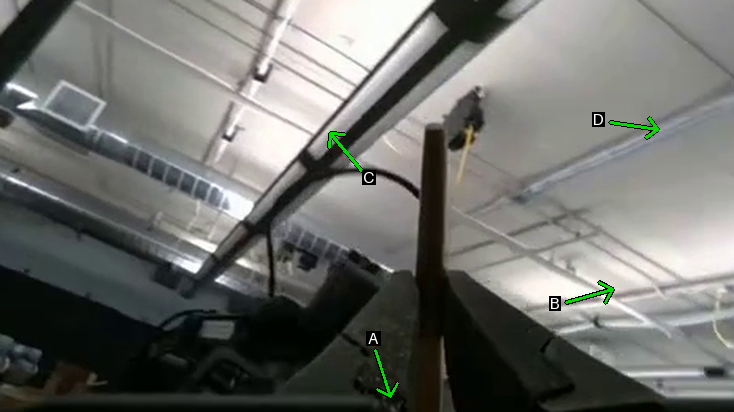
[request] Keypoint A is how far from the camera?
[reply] approx. 6 centimetres
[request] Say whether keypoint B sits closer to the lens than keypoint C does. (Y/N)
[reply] N
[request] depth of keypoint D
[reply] approx. 235 centimetres
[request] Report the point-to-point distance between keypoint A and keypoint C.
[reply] approx. 208 centimetres
